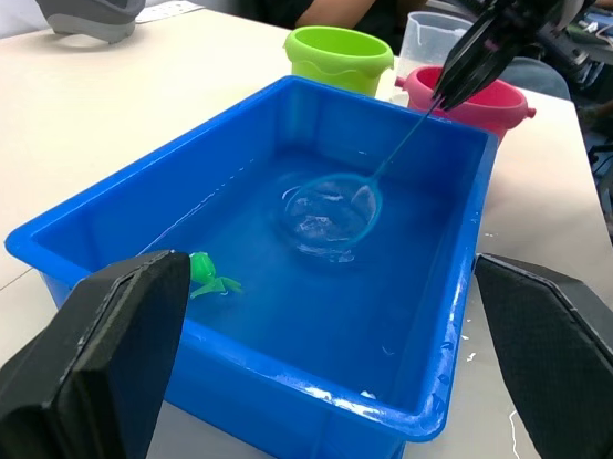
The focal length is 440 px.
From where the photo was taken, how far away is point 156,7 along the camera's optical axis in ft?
2.674

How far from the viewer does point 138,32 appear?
733mm

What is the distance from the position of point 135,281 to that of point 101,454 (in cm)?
2.7

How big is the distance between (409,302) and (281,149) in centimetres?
20.8

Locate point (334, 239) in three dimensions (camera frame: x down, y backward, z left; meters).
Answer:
(0.007, -0.308, -0.020)

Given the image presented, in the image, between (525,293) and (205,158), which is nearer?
(525,293)

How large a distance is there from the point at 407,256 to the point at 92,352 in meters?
0.266

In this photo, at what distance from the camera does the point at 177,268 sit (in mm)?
91

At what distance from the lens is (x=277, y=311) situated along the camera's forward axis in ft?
0.823

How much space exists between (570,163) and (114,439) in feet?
1.883

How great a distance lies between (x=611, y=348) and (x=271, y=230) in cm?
26.1

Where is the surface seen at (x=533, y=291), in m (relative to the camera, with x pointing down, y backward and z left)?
(0.011, -0.075, -0.041)

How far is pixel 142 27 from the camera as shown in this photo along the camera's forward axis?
762mm

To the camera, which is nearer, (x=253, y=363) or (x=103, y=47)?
(x=253, y=363)

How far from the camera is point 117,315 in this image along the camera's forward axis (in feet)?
0.216

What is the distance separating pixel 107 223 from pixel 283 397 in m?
0.137

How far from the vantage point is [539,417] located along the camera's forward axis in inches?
2.81

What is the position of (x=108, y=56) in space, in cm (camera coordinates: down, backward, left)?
(-24.2, -61.9, 27.8)

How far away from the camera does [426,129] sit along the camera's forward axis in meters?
0.356

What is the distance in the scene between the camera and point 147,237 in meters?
0.265

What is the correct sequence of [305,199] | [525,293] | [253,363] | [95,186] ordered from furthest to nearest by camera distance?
[305,199]
[95,186]
[253,363]
[525,293]

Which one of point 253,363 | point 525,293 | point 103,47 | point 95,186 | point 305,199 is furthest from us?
point 103,47
